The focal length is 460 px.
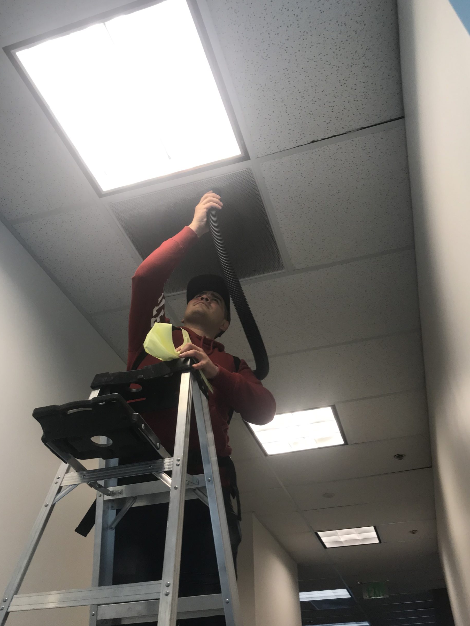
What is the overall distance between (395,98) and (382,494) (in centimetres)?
347

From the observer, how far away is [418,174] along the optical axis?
1.60 meters

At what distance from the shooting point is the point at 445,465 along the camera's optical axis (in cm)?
256

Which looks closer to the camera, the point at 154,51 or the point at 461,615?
the point at 154,51

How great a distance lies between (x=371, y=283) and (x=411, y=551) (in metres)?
4.18

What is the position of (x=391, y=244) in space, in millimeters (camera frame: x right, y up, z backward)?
(728, 319, -2123)

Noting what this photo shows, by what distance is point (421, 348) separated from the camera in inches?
104

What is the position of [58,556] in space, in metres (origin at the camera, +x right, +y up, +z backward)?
(-0.76, -1.04, -1.94)

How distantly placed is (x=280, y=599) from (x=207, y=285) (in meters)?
4.00

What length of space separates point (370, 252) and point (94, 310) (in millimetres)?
1451

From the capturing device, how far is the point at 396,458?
3571mm

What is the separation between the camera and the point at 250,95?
167 cm

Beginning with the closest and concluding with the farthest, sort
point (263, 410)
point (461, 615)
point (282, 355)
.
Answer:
1. point (263, 410)
2. point (282, 355)
3. point (461, 615)

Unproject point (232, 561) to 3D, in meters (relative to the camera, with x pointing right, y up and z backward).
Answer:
(-0.01, -0.70, -1.28)

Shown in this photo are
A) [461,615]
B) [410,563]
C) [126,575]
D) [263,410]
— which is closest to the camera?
[126,575]

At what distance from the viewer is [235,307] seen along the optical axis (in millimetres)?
1768

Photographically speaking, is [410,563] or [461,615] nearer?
[461,615]

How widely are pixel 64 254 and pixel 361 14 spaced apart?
156cm

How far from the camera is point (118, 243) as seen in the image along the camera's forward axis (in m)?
2.13

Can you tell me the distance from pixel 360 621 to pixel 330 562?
10.2ft

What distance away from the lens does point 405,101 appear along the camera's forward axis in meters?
1.62

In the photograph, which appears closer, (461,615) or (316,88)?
(316,88)

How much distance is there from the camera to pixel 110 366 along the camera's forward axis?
2.67 m
